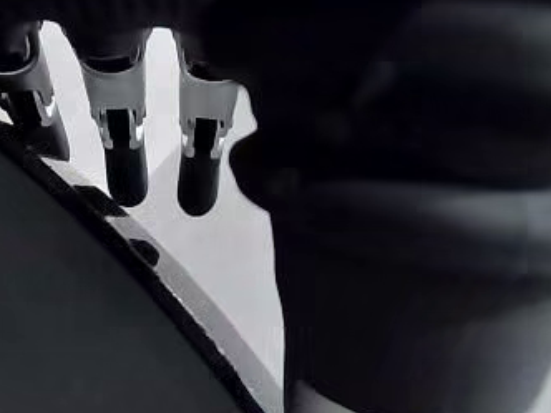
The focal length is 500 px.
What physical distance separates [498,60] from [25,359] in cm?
12.9

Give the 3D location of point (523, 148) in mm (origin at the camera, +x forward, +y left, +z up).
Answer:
(50, -23, 5)

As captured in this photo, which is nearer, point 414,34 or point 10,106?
point 414,34

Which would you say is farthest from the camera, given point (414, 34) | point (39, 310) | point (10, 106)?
point (10, 106)

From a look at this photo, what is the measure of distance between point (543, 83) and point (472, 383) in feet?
0.115

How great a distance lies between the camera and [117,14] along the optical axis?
0.079m

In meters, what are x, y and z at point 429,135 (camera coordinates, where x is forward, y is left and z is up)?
(0.047, -0.013, 0.006)

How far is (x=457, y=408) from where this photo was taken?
64 millimetres

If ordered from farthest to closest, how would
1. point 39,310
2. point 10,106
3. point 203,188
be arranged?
point 203,188
point 10,106
point 39,310

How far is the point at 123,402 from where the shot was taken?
0.114m

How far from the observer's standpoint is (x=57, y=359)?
119 millimetres

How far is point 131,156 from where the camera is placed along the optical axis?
0.624 feet

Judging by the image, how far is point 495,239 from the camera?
0.173ft

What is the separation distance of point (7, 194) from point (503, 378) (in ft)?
0.342

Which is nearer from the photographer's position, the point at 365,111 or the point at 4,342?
the point at 365,111

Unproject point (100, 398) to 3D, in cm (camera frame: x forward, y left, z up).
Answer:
(11.7, 4.4, -4.8)

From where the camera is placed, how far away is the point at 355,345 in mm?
62

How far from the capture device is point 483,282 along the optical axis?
0.054 m

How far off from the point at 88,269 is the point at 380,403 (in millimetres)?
68

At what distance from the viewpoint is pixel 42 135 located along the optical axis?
0.141 m

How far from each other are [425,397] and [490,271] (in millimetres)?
20

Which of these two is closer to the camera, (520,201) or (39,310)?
(520,201)
